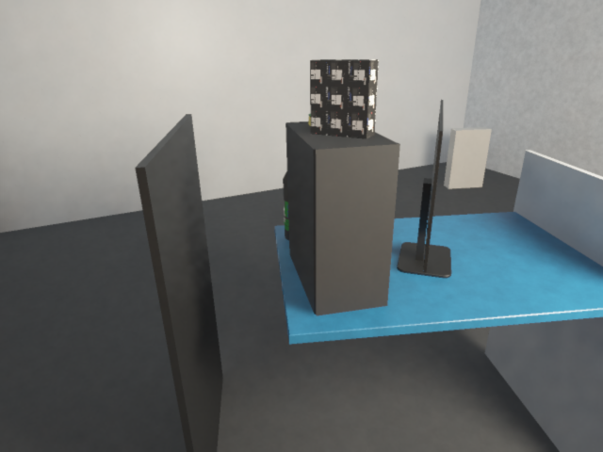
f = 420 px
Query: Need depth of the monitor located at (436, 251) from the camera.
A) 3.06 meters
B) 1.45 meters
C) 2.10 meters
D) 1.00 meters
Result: B
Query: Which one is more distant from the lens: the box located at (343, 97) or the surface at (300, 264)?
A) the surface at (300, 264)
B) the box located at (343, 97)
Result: A
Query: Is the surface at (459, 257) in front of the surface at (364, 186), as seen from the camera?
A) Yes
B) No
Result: B
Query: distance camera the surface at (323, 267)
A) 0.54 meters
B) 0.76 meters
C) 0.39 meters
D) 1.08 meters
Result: D
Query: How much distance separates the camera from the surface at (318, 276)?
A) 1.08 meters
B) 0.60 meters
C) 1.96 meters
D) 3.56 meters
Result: A
